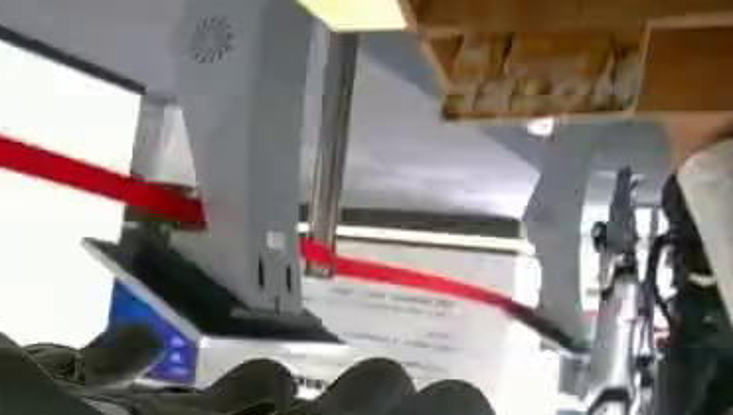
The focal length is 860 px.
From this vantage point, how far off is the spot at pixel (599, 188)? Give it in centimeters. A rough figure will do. 360 cm.
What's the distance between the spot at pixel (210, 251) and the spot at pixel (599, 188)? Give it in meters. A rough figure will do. 2.46 m.
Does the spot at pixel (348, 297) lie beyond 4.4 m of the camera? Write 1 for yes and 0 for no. 1
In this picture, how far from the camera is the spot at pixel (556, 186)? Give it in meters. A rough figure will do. 3.60 m.
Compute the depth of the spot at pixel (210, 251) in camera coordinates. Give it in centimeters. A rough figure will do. 145 cm.
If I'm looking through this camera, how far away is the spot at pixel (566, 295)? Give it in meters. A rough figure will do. 3.53 m.
